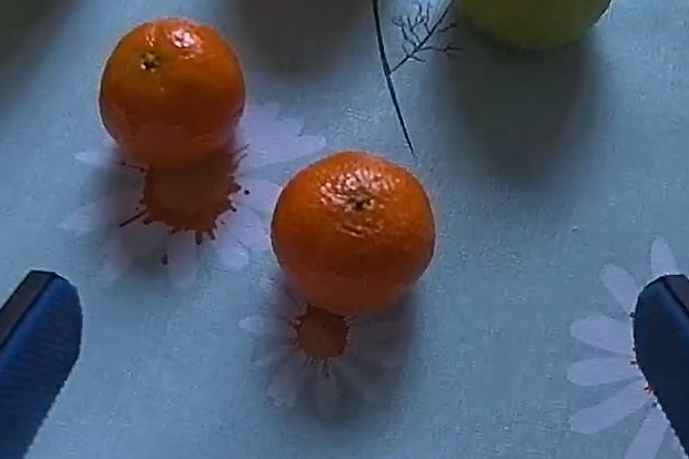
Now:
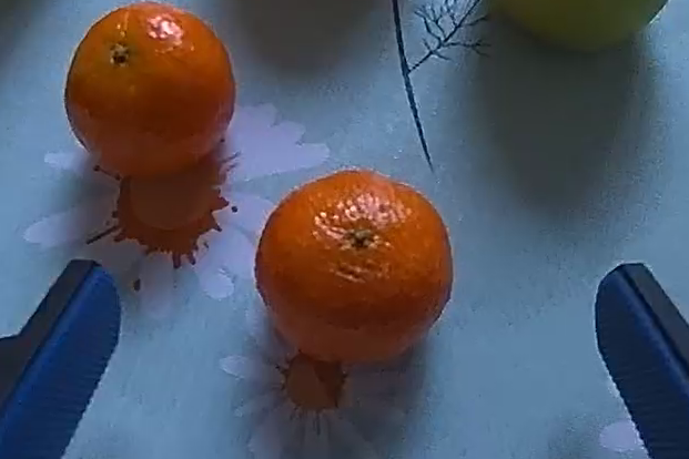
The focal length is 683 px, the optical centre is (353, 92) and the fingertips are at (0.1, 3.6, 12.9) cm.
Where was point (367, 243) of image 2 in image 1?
[365, 205]
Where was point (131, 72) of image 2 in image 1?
[160, 76]
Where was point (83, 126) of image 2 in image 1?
[118, 125]
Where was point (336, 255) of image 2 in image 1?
[340, 216]
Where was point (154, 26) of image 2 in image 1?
[178, 37]
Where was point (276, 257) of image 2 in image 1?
[290, 222]
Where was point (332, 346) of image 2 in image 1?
[339, 296]
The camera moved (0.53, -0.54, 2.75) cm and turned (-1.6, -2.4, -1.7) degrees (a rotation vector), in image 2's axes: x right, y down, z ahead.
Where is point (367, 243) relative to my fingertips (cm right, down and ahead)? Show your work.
Same point in image 1: (365, 205)
Lens distortion: small
Corrected for the turn = (365, 205) rotated by (1.6, 2.4, 1.7) degrees = (390, 186)
Parallax in y = 186 - 243 = -57 px
Pixels from centre = 186 - 92 = 94 px
Depth = (focal length × move down - pixels from centre × move ahead) / parallax = (683 × (-0.54) - 94 × 2.75) / (-57) = (-368.82 - 258.5) / (-57) = -627.32 / (-57) = 11.0 cm
Right of the camera = (x - centre x) × depth / focal length = (367 - 353) × 11.0 / 683 = 0.2 cm
Down from the camera = (y - centre y) × depth / focal length = (243 - 92) × 11.0 / 683 = 2.4 cm
From the fingertips = (right, down, depth) - fingertips = (0.2, 2.4, 11.0) - (0.1, 3.6, 12.9) = (0.1, -1.2, -1.9) cm
Would the fingertips close on that exact spot? maybe
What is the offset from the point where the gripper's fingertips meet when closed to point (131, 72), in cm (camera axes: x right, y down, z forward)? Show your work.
Same point in image 1: (160, 76)
Lens distortion: small
Corrected for the turn = (160, 76) rotated by (1.6, 2.4, 1.7) degrees = (191, 52)
Parallax in x = 191 - 131 = 60 px
Pixels from centre = 191 - 353 = -162 px
Depth = (focal length × move right - pixels from centre × move ahead) / parallax = (683 × 0.53 - (-162) × 2.75) / 60 = (361.99 - (-445.5)) / 60 = 807.49 / 60 = 13.5 cm
Right of the camera ≈ -4.6 cm
Down from the camera ≈ -0.4 cm
From the fingertips = (right, down, depth) - fingertips = (-4.6, -0.4, 13.5) - (0.1, 3.6, 12.9) = (-4.7, -4.0, 0.6) cm
Would the fingertips close on that exact spot? no
